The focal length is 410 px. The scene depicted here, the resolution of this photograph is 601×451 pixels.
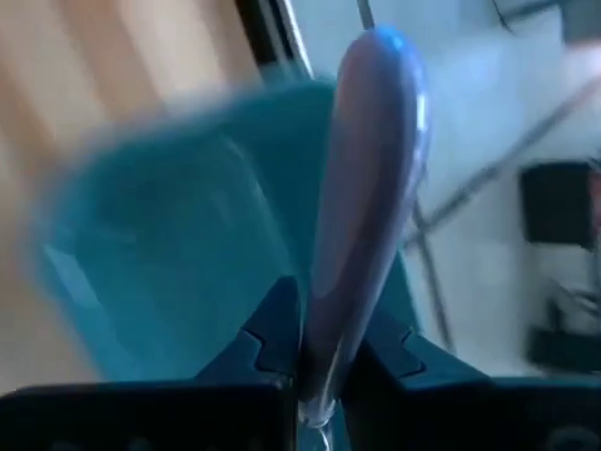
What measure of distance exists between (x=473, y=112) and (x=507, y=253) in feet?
2.98

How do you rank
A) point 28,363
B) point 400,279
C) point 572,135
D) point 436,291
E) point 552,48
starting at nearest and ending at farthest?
point 28,363 < point 400,279 < point 436,291 < point 552,48 < point 572,135

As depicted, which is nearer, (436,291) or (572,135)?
(436,291)

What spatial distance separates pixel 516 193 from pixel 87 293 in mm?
2860

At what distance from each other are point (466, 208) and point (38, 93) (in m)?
2.25

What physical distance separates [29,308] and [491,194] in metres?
2.54

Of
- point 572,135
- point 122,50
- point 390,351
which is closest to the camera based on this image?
point 390,351

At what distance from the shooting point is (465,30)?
85.17 inches

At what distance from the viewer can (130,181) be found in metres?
0.19

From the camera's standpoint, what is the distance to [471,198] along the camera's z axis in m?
2.22

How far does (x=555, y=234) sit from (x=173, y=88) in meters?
2.86

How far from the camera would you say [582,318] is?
3.11m

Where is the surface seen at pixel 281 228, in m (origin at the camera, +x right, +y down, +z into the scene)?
(-0.012, 0.002, 0.241)

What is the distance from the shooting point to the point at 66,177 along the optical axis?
17.5cm

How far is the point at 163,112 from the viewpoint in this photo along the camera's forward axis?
204 mm

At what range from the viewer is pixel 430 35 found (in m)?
1.94

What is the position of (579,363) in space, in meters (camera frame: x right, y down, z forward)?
(1.776, 0.884, 2.632)

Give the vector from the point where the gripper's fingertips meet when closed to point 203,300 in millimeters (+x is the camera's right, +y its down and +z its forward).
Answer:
(-59, 22, 108)

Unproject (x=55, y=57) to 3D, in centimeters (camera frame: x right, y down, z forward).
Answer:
(-10.7, -7.4, 17.1)

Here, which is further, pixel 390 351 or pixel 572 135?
pixel 572 135

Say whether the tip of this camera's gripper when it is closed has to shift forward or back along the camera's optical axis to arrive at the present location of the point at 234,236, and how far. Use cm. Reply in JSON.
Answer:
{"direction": "forward", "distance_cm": 11.7}

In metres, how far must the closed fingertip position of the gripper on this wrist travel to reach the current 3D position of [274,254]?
0.14

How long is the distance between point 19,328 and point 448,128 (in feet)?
7.05

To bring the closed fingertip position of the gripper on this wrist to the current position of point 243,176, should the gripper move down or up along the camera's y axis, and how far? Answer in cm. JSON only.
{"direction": "up", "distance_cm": 4.6}

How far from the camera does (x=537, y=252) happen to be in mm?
2867

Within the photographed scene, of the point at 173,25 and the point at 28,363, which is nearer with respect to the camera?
the point at 28,363

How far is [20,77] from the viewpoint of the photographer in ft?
0.53
